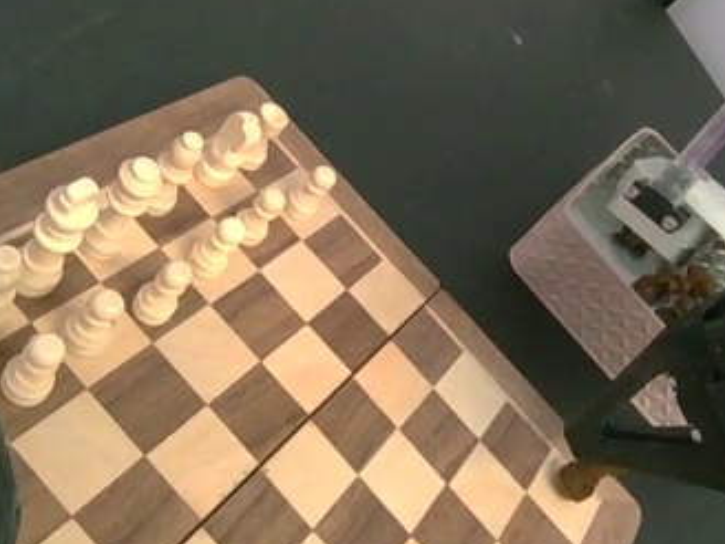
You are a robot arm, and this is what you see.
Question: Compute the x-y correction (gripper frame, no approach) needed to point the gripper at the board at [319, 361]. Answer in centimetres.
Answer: It's 3.9 cm to the left and 14.8 cm down.

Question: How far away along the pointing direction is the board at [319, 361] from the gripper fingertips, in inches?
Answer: It's 8.3 in.

